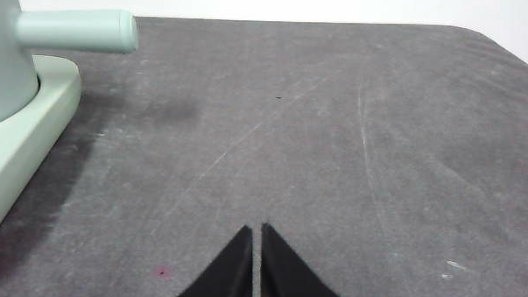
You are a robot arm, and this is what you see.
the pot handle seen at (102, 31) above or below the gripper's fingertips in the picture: above
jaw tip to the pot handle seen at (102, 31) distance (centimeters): 22.2
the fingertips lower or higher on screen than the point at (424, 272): higher
